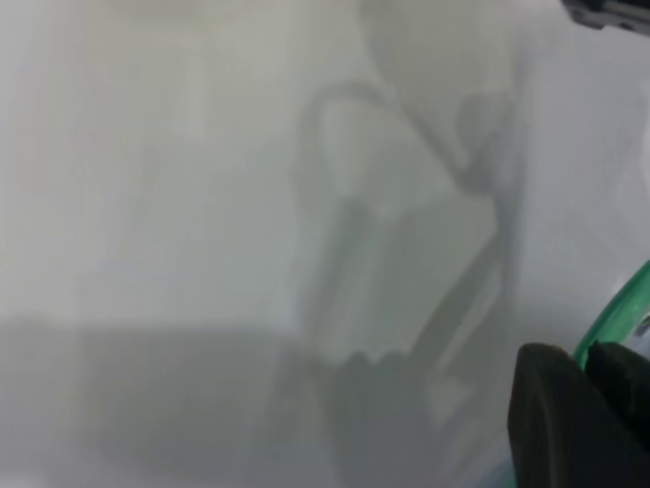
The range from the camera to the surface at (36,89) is seventeen centimetres.
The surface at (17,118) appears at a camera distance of seventeen centimetres.
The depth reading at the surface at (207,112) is nineteen centimetres.
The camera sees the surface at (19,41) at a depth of seventeen centimetres.
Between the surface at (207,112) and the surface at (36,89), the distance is five centimetres.
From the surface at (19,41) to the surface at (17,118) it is two centimetres.
